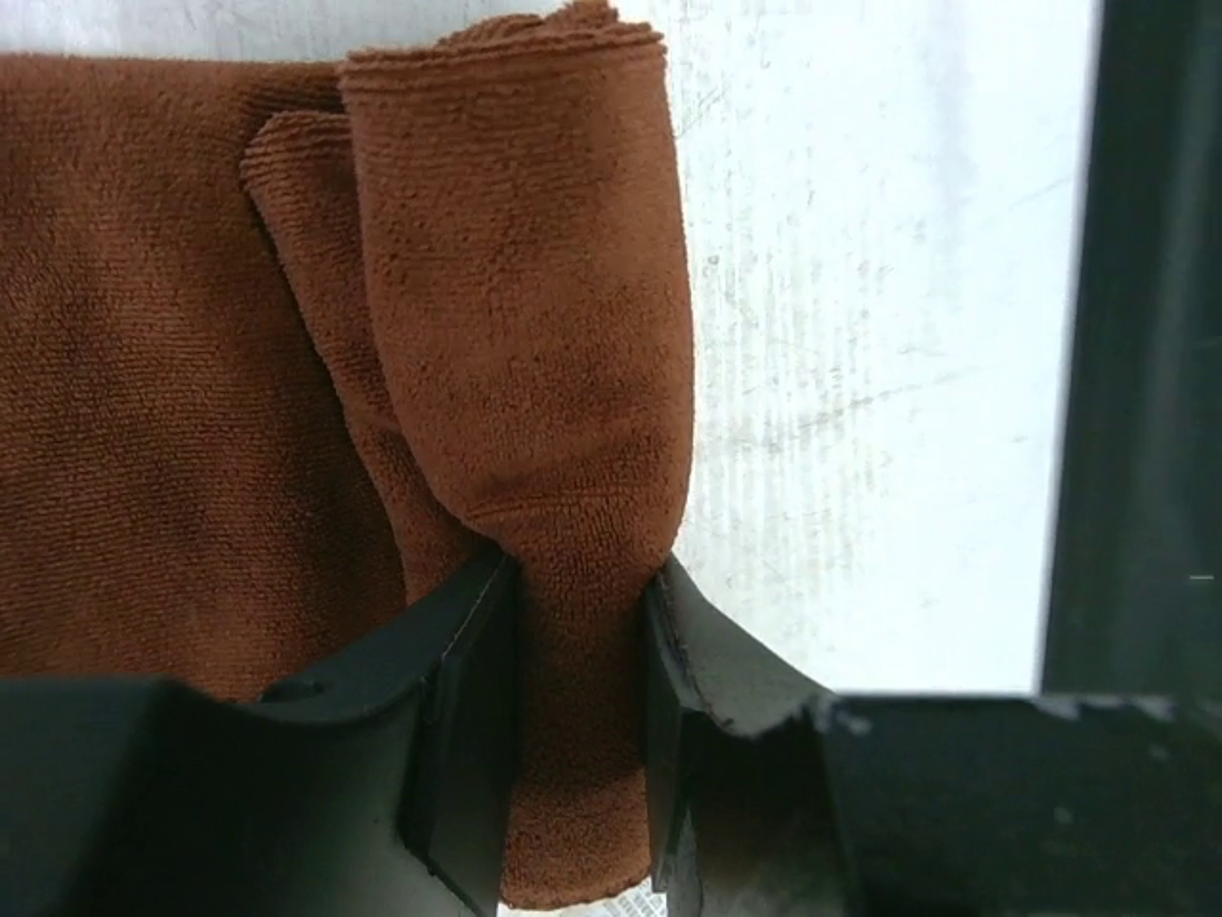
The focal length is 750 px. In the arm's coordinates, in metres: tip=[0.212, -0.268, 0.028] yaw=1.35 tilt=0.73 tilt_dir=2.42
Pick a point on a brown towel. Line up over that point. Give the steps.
Brown towel: at (281, 396)
Where the gripper would land: (581, 553)
Error right in the image ≈ -0.051 m
Error up in the image ≈ 0.033 m
Image right, in the arm's axes = (cos(yaw), sin(yaw)) = (cos(1.35), sin(1.35)) = (0.219, 0.976)
Image up, in the arm's axes = (-sin(yaw), cos(yaw)) = (-0.976, 0.219)
Move = error right × image right + error up × image up = -0.051 × (0.219, 0.976) + 0.033 × (-0.976, 0.219) = (-0.043, -0.043) m
Target = tip + move = (0.212, -0.268) + (-0.043, -0.043) = (0.169, -0.311) m
Length of the move = √((-0.043)² + (-0.043)²) = 0.061 m
Lined up already (within 0.02 m)? 0.061 ≥ 0.02, so no
